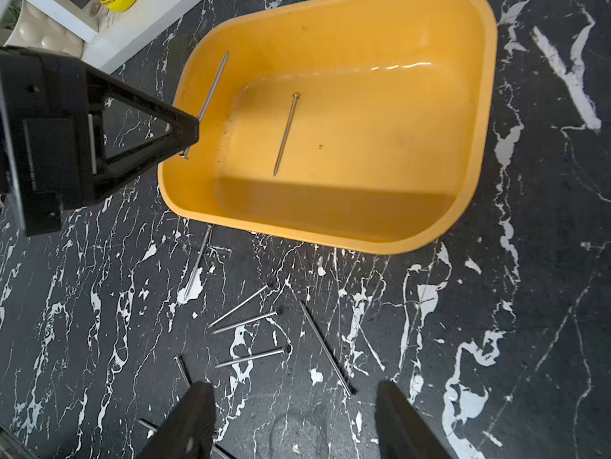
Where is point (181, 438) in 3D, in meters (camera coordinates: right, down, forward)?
(-0.027, 0.043, 0.072)

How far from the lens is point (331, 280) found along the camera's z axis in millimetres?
264

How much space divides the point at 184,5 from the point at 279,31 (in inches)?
9.00

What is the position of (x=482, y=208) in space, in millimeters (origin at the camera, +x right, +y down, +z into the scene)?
(121, -14, 226)

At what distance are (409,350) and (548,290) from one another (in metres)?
0.09

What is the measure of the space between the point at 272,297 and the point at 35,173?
0.618 ft

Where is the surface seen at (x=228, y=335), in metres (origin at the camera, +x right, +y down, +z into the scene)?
(-0.070, 0.089, 0.296)

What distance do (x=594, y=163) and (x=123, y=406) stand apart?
440 millimetres

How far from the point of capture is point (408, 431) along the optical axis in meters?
0.08

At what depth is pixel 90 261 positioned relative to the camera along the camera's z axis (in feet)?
1.32

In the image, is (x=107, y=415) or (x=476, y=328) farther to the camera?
(x=107, y=415)

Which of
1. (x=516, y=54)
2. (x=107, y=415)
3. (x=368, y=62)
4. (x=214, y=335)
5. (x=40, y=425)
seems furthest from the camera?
(x=40, y=425)

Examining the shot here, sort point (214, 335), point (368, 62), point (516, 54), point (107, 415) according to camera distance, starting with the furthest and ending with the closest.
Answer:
point (107, 415)
point (214, 335)
point (368, 62)
point (516, 54)

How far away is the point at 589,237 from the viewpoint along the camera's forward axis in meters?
0.20

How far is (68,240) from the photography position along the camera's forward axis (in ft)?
1.42

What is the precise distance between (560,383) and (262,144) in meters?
0.27

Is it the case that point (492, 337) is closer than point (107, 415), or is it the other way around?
point (492, 337)

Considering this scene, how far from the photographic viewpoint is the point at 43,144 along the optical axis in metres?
0.14

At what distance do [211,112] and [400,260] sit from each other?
0.719 feet

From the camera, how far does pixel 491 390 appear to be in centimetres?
20.8

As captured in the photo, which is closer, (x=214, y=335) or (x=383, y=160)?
(x=383, y=160)

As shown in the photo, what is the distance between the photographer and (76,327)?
392 mm

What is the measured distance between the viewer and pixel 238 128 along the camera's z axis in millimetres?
327
